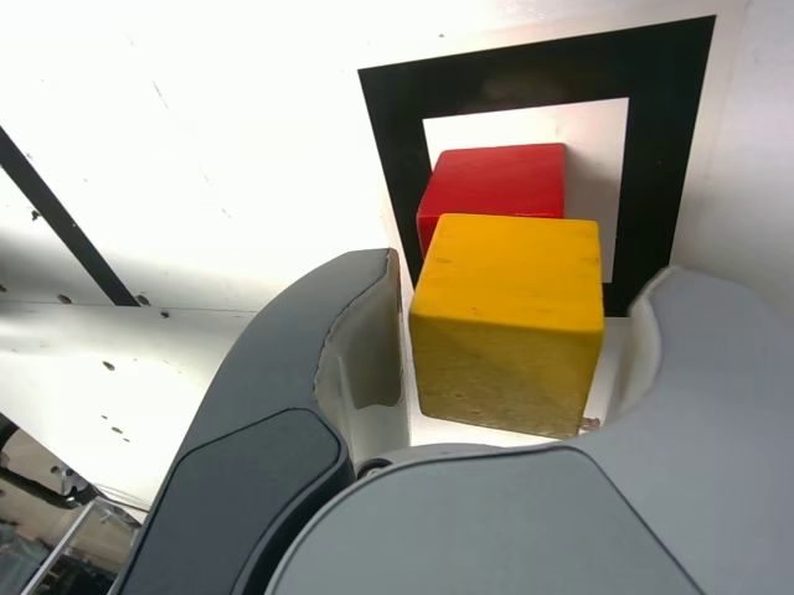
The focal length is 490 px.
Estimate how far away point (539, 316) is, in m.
0.097
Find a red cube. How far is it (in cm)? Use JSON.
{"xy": [491, 180], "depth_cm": 14.4}
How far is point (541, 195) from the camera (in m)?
0.134
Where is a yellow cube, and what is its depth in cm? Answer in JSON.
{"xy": [509, 304], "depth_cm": 10.0}
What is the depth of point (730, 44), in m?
0.123
